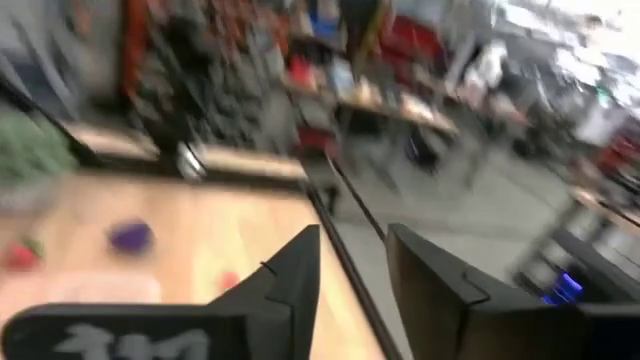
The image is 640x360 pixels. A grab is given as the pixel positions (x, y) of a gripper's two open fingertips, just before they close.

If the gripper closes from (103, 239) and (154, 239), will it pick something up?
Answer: Yes

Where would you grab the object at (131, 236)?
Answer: [[104, 238], [154, 240]]

